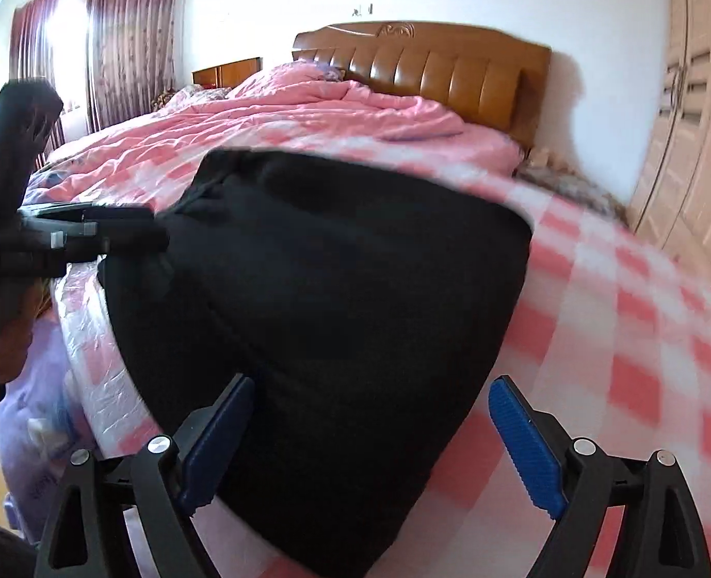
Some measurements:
Q1. Now find how far the spot at (207, 365) is from the pants at pixel (320, 316).
A1. That's roughly 55 millimeters.

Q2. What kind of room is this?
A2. A bedroom

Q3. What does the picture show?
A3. A gripper's jaws are around a piece of black cloth above a red-and-white checkered surface, with a bed with pink bedding and a brown headboard behind.

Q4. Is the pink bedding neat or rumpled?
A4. The pink bedding is rumpled.

